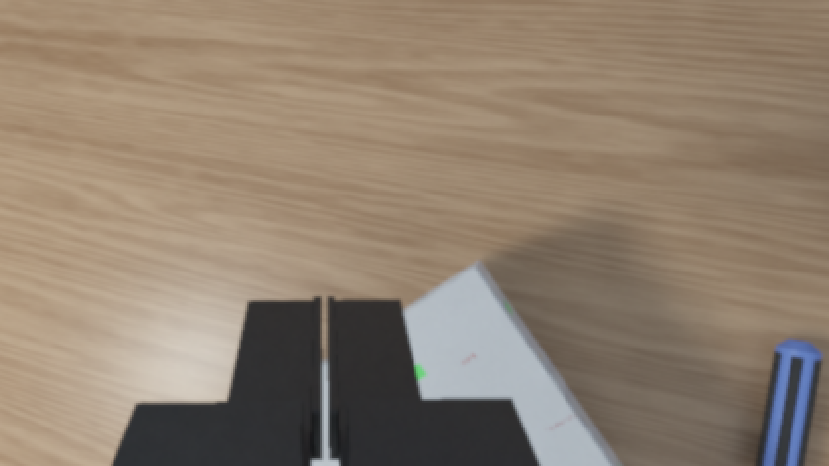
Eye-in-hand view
**How far off is the point at x=792, y=279 from the hand's fingertips? Answer in centimeters. Answer in a sentence.**
It measures 18.7 cm.

**Before grasping the point at x=405, y=32, what lateral and vertical alignment move is needed? Answer in centimeters. Reply in plain English.**
3.5 cm to the right and 3.2 cm up to line up with the point at x=405, y=32.

**Could you estimate how far the point at x=628, y=194 is from the fingertips of the gripper? Answer in centimeters. Answer in a sentence.**
The fingertips are 15.8 cm from the point at x=628, y=194.

**After a 10 cm push forward along its pointing axis, is the end effector still shy of the point at x=405, y=32? (Y/N)**
Y

